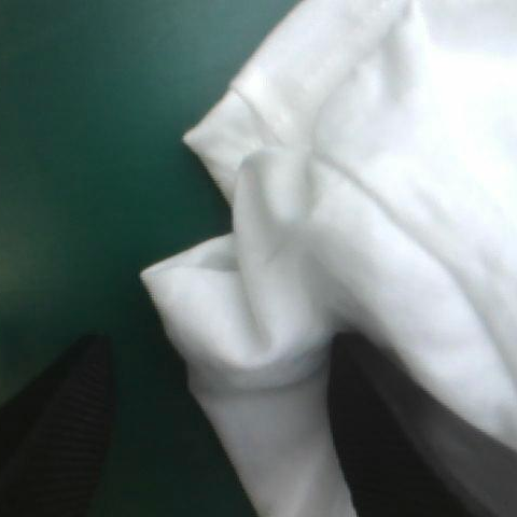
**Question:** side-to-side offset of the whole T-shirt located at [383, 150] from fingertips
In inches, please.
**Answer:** My estimate is 1.3 in to the right.

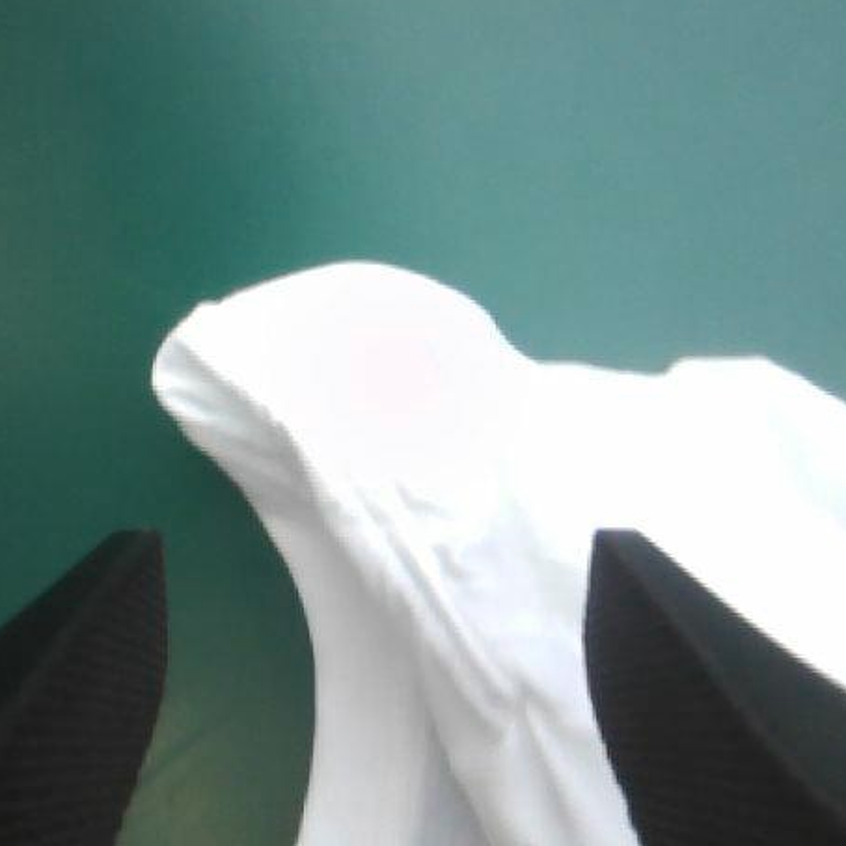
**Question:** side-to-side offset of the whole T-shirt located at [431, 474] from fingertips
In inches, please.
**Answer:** My estimate is 0.5 in to the right.

